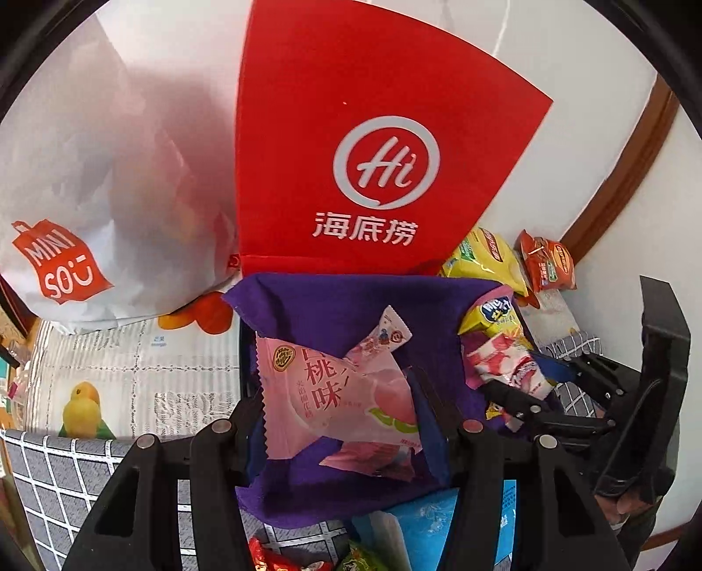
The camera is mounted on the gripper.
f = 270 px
Operator: What is the direct line distance between the point at x=174, y=276 and the point at x=272, y=273, in cm? No need to be exact. Tell me briefly.
Robot: Roughly 9cm in a straight line.
Operator: What's the depth of the point at x=361, y=519 in this frame, in cm? No need to be exact. Answer in a sentence.
Robot: The depth is 17cm.
Operator: Find the distance between the point at x=249, y=112 and the camera. (in cm) No need to be exact. Answer in a sentence.
Robot: The point at x=249, y=112 sits about 13cm away.
Operator: Estimate the true distance between the point at x=462, y=380 and the point at x=289, y=425. (in cm) No need to be exact. Answer in a sentence.
Robot: That's roughly 23cm.
Operator: Is the point at x=289, y=425 less than 20cm away from where the picture was taken? (Y/N)
Robot: Y
Operator: Which one is deeper in the image, the point at x=462, y=380 or the point at x=174, y=276? Tell me briefly.
Robot: Probably the point at x=462, y=380.
Operator: Give me the range from the camera to the point at x=272, y=273. (in cm) No need to be exact. Answer in a sentence.
Robot: I'd estimate 25cm.
Operator: What's the as-the-crow-flies distance from the point at x=419, y=168 to the point at x=249, y=112, in cm? No need to be exact. Answer in a sentence.
Robot: It's about 13cm.
